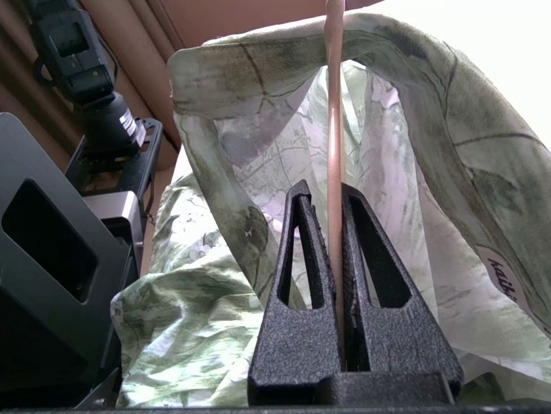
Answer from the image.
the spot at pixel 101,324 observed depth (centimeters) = 44
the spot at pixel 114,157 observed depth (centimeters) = 68
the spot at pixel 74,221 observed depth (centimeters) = 42
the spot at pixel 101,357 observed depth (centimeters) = 43
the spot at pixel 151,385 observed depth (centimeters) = 34
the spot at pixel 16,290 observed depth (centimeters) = 33
